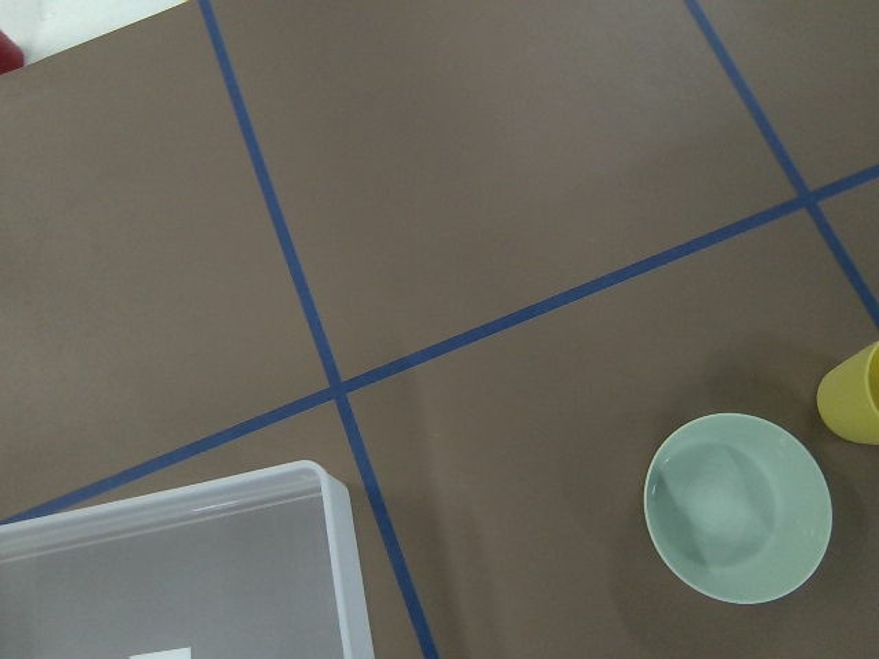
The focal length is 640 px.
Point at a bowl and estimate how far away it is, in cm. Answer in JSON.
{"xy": [736, 497], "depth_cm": 45.4}
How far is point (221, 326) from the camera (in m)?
0.514
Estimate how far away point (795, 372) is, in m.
0.471
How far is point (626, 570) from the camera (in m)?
0.447
